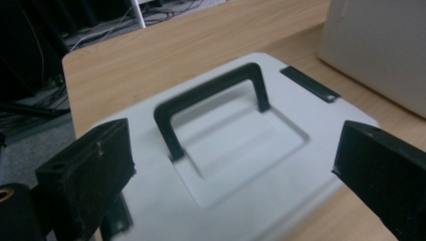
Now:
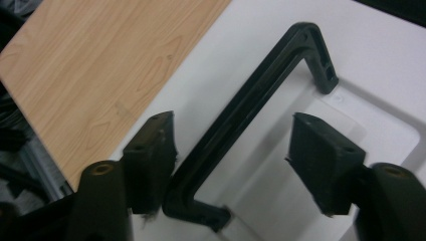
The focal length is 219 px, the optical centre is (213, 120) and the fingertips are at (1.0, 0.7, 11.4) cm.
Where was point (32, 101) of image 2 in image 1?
[77, 80]
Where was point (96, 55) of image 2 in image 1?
[136, 69]
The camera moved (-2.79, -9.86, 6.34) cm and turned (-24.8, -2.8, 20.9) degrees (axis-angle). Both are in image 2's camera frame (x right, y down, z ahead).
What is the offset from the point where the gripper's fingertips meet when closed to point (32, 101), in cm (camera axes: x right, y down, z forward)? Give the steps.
Match in image 1: (77, 80)
Lens distortion: small
Corrected for the turn = (77, 80) rotated by (24.8, 2.8, -20.9) degrees = (51, 32)
Disparity in y = 32 - 101 = -69 px
Pixels from centre = 32 - 120 = -88 px
Depth = (focal length * move down - pixels from centre * move ahead) / disparity = (219 * (-9.86) - (-88) * 6.34) / (-69) = (-2159.34 - (-557.92)) / (-69) = -1601.42 / (-69) = 23.2 cm
Right of the camera ~ -19.4 cm
Down from the camera ~ -2.0 cm
From the fingertips = (right, down, depth) - fingertips = (-19.4, -2.0, 23.2) - (1.0, 0.7, 11.4) = (-20.4, -2.7, 11.8) cm
Between the fingers? no
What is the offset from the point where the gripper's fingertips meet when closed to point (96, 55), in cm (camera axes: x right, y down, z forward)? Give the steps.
Match in image 1: (136, 69)
Lens distortion: small
Corrected for the turn = (136, 69) rotated by (24.8, 2.8, -20.9) degrees = (100, -7)
Disparity in y = -7 - 55 = -62 px
Pixels from centre = -7 - 120 = -127 px
Depth = (focal length * move down - pixels from centre * move ahead) / disparity = (219 * (-9.86) - (-127) * 6.34) / (-62) = (-2159.34 - (-805.18)) / (-62) = -1354.16 / (-62) = 21.8 cm
Right of the camera = (x - centre x) * depth / focal length = (96 - 213) * 21.8 / 219 = -11.6 cm
Down from the camera = (y - centre y) * depth / focal length = (55 - 120) * 21.8 / 219 = -6.5 cm
From the fingertips = (right, down, depth) - fingertips = (-11.6, -6.5, 21.8) - (1.0, 0.7, 11.4) = (-12.6, -7.2, 10.4) cm
Between the fingers? no
